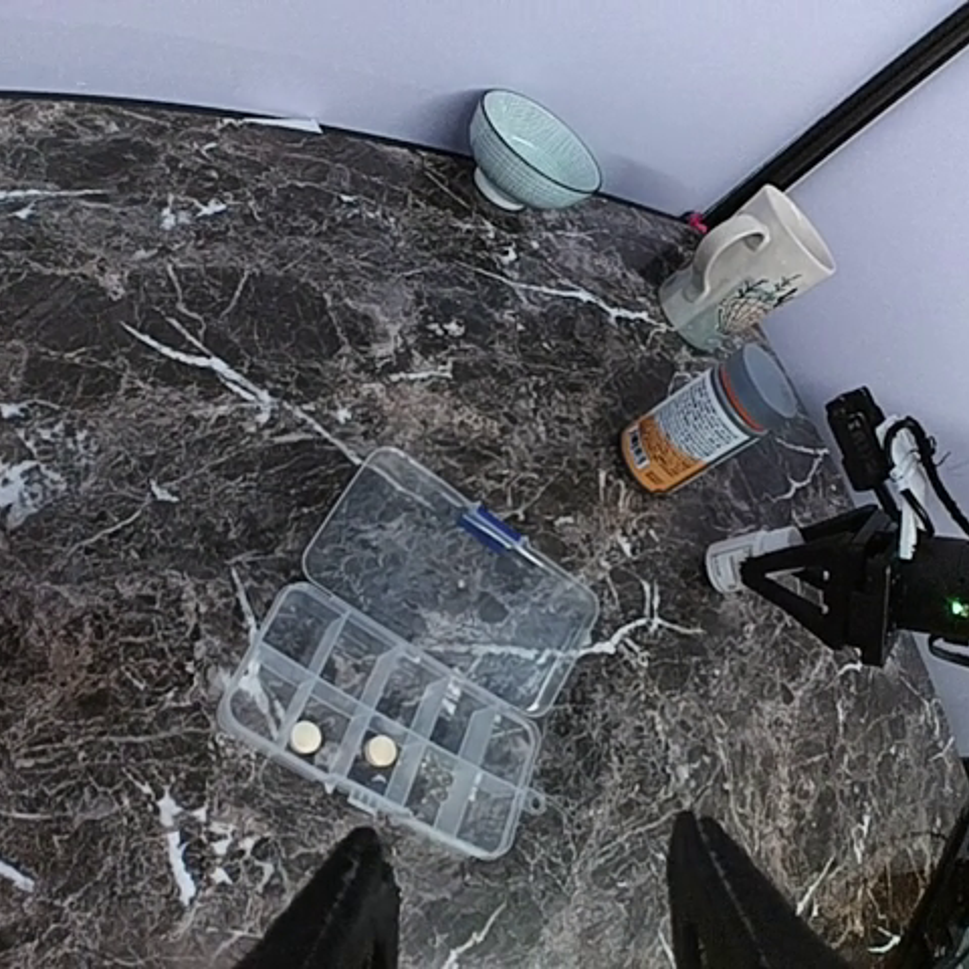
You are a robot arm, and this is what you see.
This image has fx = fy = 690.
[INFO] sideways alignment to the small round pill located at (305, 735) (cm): left 8
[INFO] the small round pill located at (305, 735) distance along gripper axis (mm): 118
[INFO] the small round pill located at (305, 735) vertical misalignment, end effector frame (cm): down 9
